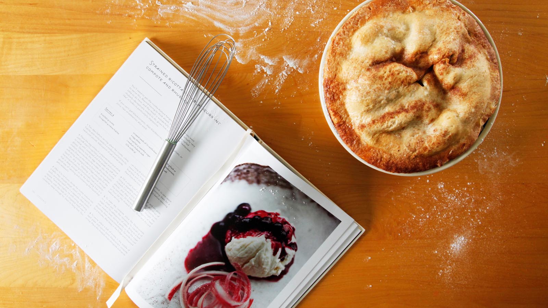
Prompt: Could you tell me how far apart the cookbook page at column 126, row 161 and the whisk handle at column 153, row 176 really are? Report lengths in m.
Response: The estimated distance from the whisk handle at column 153, row 176 to the cookbook page at column 126, row 161 is 0.052 meters.

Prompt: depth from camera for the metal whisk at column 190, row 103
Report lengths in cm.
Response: The metal whisk at column 190, row 103 appears at a camera distance of 49.1 centimeters.

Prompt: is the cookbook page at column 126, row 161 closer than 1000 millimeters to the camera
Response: yep

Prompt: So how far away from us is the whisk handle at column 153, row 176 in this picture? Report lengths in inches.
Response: The whisk handle at column 153, row 176 appears at a camera distance of 18.9 inches.

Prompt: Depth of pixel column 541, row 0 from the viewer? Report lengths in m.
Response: Along the camera's viewing axis, pixel column 541, row 0 is 0.479 meters out.

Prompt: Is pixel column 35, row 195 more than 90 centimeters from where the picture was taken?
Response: nope

